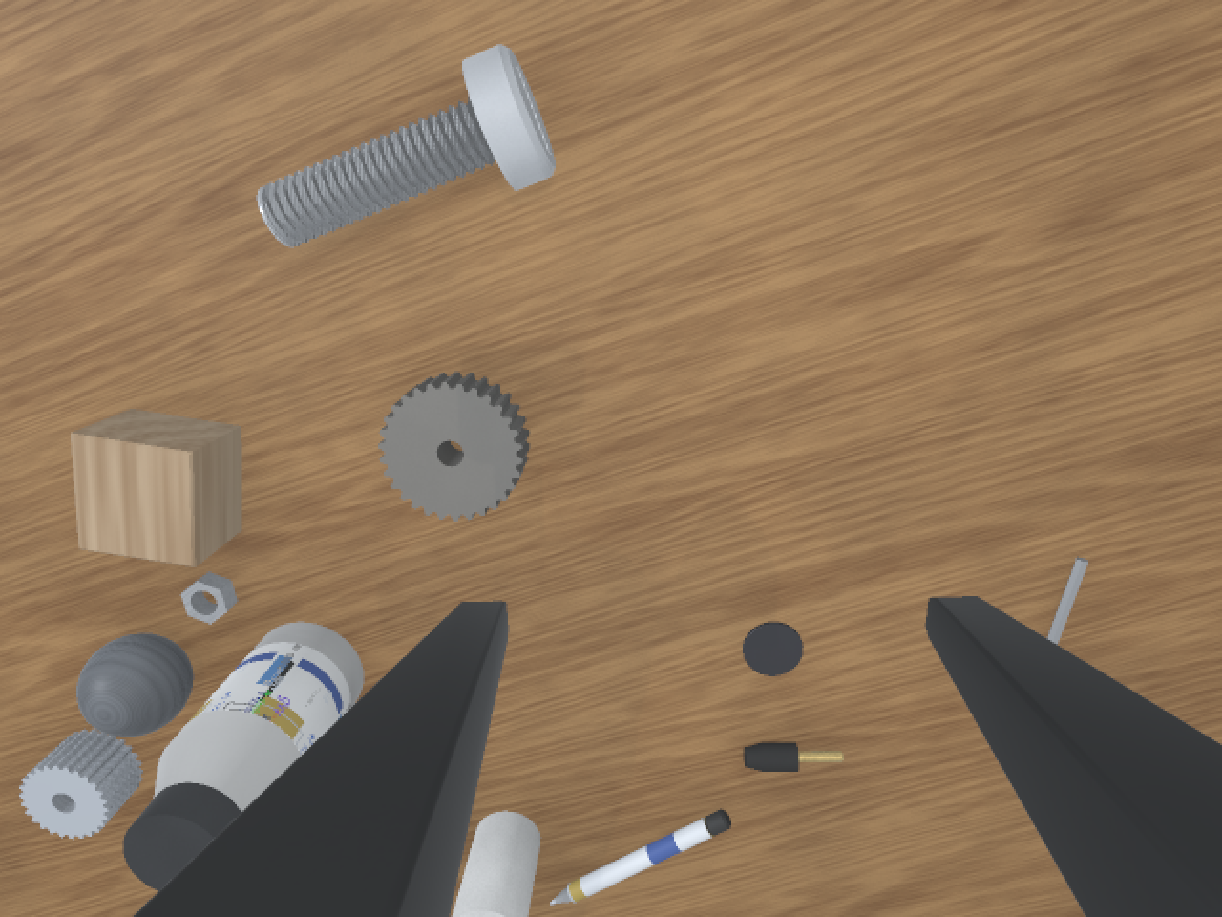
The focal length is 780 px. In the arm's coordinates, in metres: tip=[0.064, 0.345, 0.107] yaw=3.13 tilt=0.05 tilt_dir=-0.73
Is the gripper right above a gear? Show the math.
Gear: pixel (445, 465)
Where the gripper would land: (680, 382)
Error right in the image: about -0.080 m
Error up in the image: about -0.024 m
Image right, in the arm's axes = (cos(yaw), sin(yaw)) = (cos(3.13), sin(3.13)) = (-1.000, 0.012)
Image up, in the arm's axes = (-sin(yaw), cos(yaw)) = (-0.012, -1.000)
Move = error right * image right + error up * image up = -0.080 * (-1.000, 0.012) + (-0.024) * (-0.012, -1.000) = (0.080, 0.023) m
Goal = tip + move = (0.064, 0.345) + (0.080, 0.023) = (0.144, 0.368) m
Length of the move = sqrt(0.080^2 + 0.023^2) = 0.083 m
Lined up (within 0.02 m)? 0.083 >= 0.02, so no
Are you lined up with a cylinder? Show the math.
Cylinder: pixel (499, 868)
Where the gripper would land: (680, 382)
Error right in the image: about -0.070 m
Error up in the image: about -0.186 m
Image right, in the arm's axes = (cos(yaw), sin(yaw)) = (cos(3.13), sin(3.13)) = (-1.000, 0.012)
Image up, in the arm's axes = (-sin(yaw), cos(yaw)) = (-0.012, -1.000)
Move = error right * image right + error up * image up = -0.070 * (-1.000, 0.012) + (-0.186) * (-0.012, -1.000) = (0.072, 0.185) m
Goal = tip + move = (0.064, 0.345) + (0.072, 0.185) = (0.136, 0.530) m
Length of the move = sqrt(0.072^2 + 0.185^2) = 0.199 m
Lined up (within 0.02 m)? 0.199 >= 0.02, so no
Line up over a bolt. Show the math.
Bolt: pixel (421, 155)
Where the gripper would land: (680, 382)
Error right in the image: about -0.077 m
Error up in the image: about 0.074 m
Image right, in the arm's axes = (cos(yaw), sin(yaw)) = (cos(3.13), sin(3.13)) = (-1.000, 0.012)
Image up, in the arm's axes = (-sin(yaw), cos(yaw)) = (-0.012, -1.000)
Move = error right * image right + error up * image up = -0.077 * (-1.000, 0.012) + 0.074 * (-0.012, -1.000) = (0.076, -0.075) m
Goal = tip + move = (0.064, 0.345) + (0.076, -0.075) = (0.140, 0.270) m
Length of the move = sqrt(0.076^2 + (-0.075)^2) = 0.107 m
Lined up before moving (within 0.02 m)? 0.107 >= 0.02, so no
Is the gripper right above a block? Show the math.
Block: pixel (157, 486)
Where the gripper would land: (680, 382)
Error right in the image: about -0.173 m
Error up in the image: about -0.026 m
Image right, in the arm's axes = (cos(yaw), sin(yaw)) = (cos(3.13), sin(3.13)) = (-1.000, 0.012)
Image up, in the arm's axes = (-sin(yaw), cos(yaw)) = (-0.012, -1.000)
Move = error right * image right + error up * image up = -0.173 * (-1.000, 0.012) + (-0.026) * (-0.012, -1.000) = (0.173, 0.024) m
Goal = tip + move = (0.064, 0.345) + (0.173, 0.024) = (0.237, 0.369) m
Length of the move = sqrt(0.173^2 + 0.024^2) = 0.175 m
Lined up (within 0.02 m)? 0.175 >= 0.02, so no
